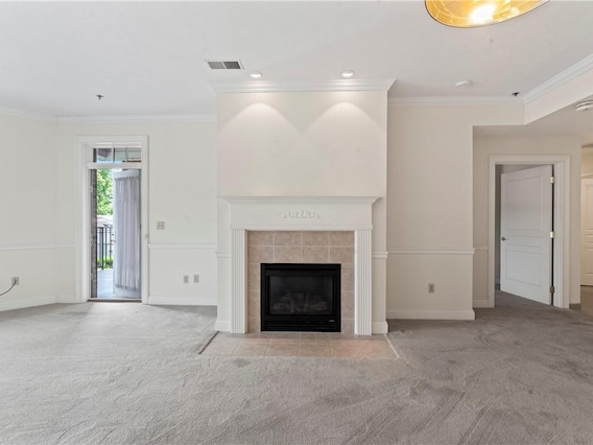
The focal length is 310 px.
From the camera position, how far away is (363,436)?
1758 millimetres

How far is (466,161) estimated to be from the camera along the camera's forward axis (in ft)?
12.3

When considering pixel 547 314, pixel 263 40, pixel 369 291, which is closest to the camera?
pixel 263 40

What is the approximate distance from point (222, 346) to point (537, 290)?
450cm

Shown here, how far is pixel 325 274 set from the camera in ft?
11.1

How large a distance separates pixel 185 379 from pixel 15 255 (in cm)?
364

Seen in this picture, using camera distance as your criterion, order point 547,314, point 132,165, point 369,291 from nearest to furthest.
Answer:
point 369,291, point 547,314, point 132,165

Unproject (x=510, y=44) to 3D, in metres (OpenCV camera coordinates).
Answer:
(1.79, -1.49, 2.58)

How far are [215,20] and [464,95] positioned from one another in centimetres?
287

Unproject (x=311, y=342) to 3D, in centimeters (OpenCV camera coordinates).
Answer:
(15, 118, 310)

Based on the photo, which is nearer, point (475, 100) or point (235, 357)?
point (235, 357)

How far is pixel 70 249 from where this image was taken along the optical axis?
186 inches

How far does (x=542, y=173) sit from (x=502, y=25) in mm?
3015

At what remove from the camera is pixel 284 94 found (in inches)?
133

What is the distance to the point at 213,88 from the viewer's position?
345 centimetres

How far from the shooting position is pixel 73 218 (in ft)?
15.4

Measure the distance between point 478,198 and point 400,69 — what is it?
2.26 m

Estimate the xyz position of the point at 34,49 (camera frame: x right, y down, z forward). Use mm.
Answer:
(-2275, -1506, 2816)

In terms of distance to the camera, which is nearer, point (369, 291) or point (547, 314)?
point (369, 291)

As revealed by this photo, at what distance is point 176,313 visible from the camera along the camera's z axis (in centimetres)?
406

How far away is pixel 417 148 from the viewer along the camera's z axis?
378 centimetres

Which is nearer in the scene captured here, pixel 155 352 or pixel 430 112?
pixel 155 352

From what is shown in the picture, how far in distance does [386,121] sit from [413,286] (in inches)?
77.8
